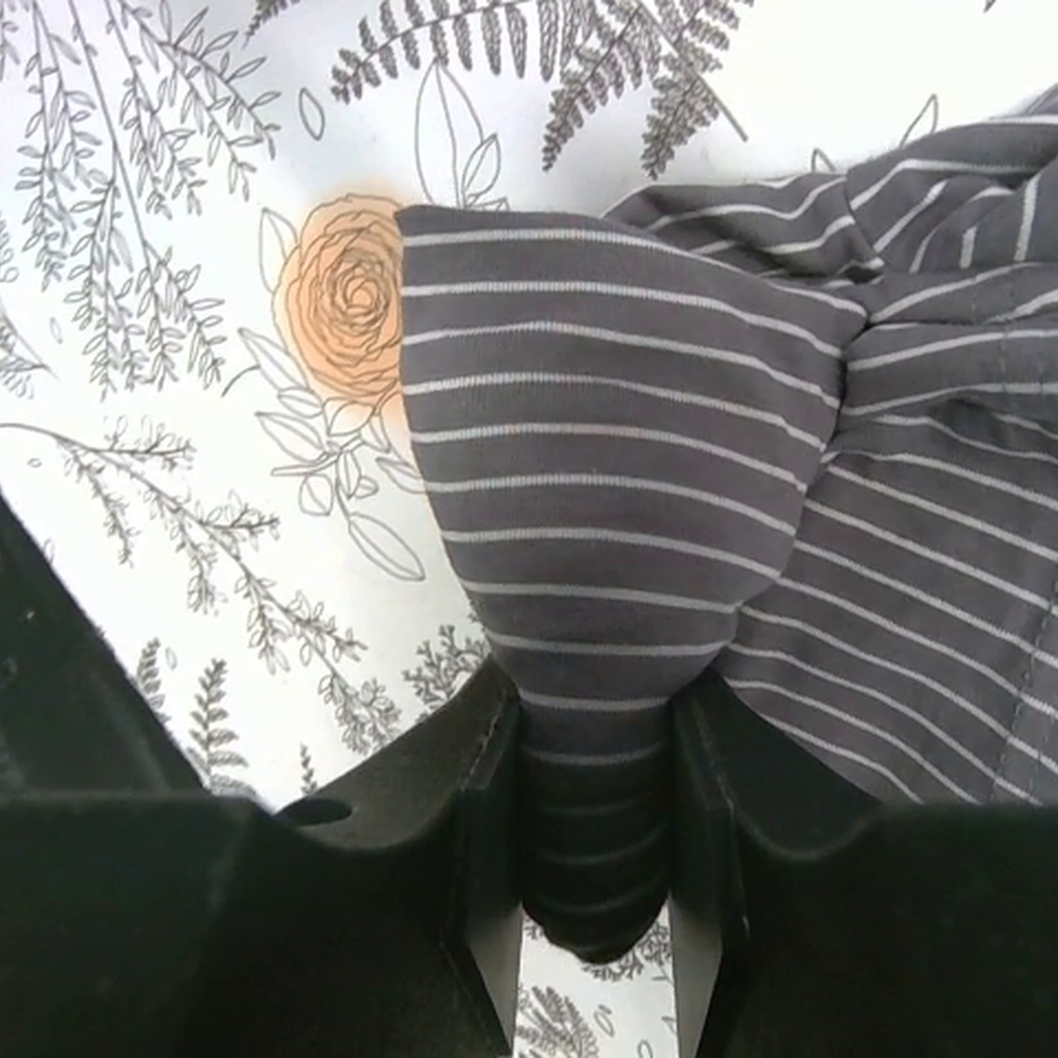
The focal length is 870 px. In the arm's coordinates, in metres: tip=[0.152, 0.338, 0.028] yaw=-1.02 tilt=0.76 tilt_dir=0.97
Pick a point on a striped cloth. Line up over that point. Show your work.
Striped cloth: pixel (920, 441)
Spot straight below the gripper: (629, 627)
Error right in the picture ≈ 0.050 m
Error up in the picture ≈ 0.037 m
Picture right, in the arm's axes = (cos(yaw), sin(yaw)) = (cos(-1.02), sin(-1.02)) = (0.523, -0.852)
Picture up, in the arm's axes = (-sin(yaw), cos(yaw)) = (0.852, 0.523)
Move = error right × picture right + error up × picture up = 0.050 × (0.523, -0.852) + 0.037 × (0.852, 0.523) = (0.058, -0.023) m
Target = tip + move = (0.152, 0.338) + (0.058, -0.023) = (0.210, 0.315) m
Distance to move = √(0.058² + (-0.023)²) = 0.062 m
Already lined up (within 0.02 m)? 0.062 ≥ 0.02, so no
